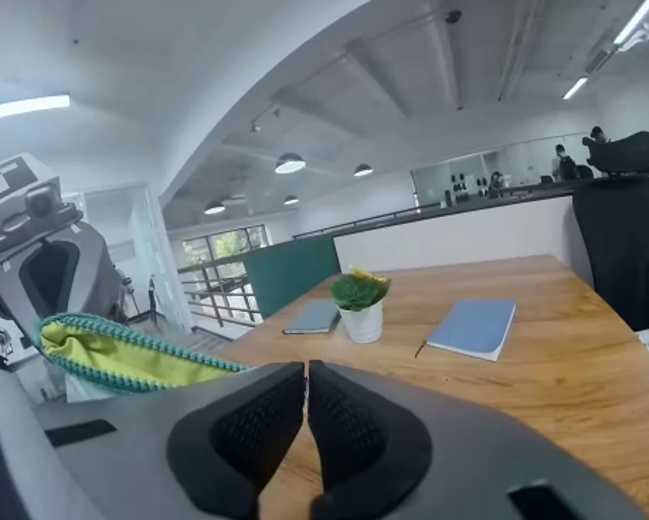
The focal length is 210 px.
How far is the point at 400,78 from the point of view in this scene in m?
3.30

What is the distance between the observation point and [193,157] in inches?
78.17

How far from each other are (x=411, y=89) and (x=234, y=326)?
544.1 cm

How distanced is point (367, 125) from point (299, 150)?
1.81 meters

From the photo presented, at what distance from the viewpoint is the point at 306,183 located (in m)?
5.60

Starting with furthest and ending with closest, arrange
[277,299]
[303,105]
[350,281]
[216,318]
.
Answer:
[303,105], [216,318], [277,299], [350,281]

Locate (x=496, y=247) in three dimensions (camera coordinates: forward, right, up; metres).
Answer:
(0.730, 0.682, 0.048)

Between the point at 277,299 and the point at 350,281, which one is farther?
the point at 277,299

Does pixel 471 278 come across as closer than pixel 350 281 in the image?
No

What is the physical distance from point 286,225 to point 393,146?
354.0cm

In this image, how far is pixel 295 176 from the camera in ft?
17.87

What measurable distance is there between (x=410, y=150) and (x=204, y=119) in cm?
499.9

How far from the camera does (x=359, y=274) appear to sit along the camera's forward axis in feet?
1.57

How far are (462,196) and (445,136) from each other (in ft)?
5.29

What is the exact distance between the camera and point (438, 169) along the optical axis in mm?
5199

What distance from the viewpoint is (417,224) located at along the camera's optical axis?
88.9 centimetres

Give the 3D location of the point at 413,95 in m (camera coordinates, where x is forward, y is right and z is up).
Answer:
(3.846, 1.993, 3.572)

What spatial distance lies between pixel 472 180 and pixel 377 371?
626.1 cm

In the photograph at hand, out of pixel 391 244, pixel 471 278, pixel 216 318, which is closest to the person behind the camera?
pixel 471 278

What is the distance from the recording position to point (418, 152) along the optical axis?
497.6cm

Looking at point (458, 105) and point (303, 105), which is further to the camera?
point (458, 105)

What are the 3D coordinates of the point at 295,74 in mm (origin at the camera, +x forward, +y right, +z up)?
(1251, -190, 1350)

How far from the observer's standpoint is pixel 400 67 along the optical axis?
2.98m
